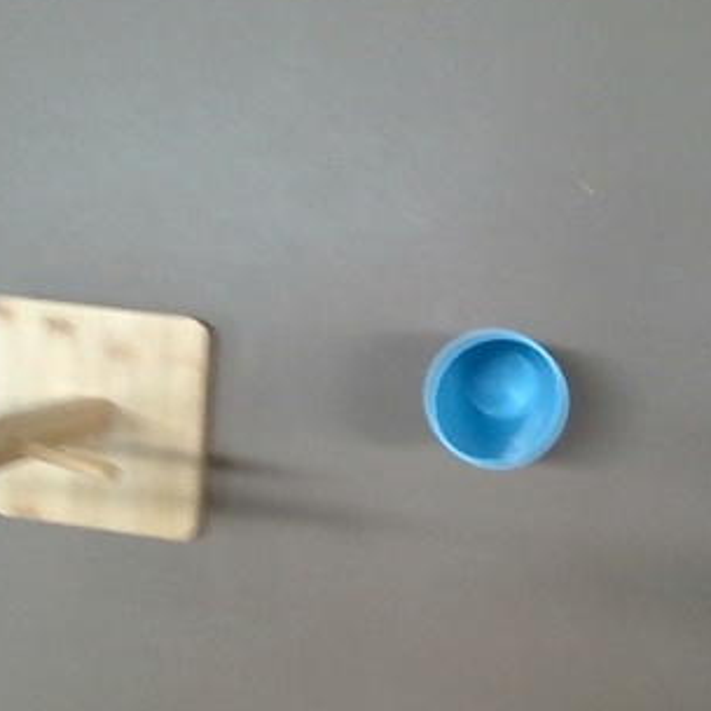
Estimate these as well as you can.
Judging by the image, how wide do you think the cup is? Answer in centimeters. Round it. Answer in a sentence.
The width across the cup works out to 9 cm.
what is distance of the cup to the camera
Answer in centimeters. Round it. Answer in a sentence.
In this image, the depth of the cup is roughly 62 cm.
